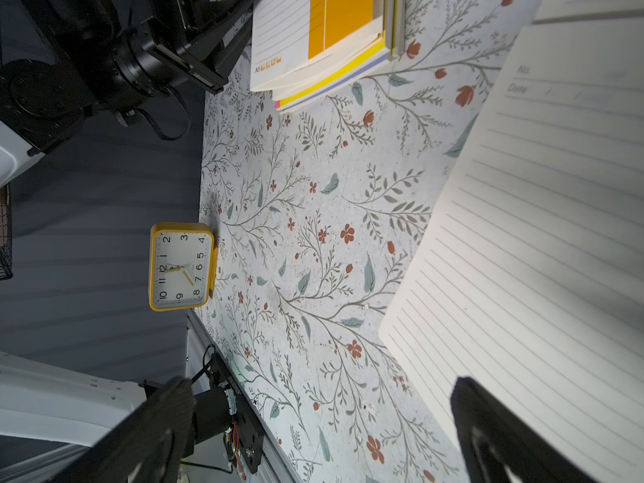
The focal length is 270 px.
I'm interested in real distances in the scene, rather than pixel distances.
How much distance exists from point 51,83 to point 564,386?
0.412m

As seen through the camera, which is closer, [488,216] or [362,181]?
[488,216]

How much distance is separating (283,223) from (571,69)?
0.270m

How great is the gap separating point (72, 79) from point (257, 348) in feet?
1.118

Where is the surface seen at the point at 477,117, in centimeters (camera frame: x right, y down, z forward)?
(9.4, -7.0, 16.1)

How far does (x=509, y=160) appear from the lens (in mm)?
149

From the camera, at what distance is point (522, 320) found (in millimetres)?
147

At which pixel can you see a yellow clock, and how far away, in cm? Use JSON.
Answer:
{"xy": [180, 266], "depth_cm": 48.9}

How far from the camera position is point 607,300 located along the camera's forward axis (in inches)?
4.82

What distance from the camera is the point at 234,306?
44.9cm

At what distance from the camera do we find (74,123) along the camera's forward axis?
248mm

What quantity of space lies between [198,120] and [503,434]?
67.7 centimetres

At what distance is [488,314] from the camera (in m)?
0.160

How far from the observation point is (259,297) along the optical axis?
38.3 cm

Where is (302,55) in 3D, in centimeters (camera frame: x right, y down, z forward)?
(-1.7, -14.7, 22.8)

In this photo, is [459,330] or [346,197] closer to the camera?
[459,330]

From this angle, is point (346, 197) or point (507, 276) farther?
point (346, 197)

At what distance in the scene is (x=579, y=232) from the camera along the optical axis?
0.422 ft
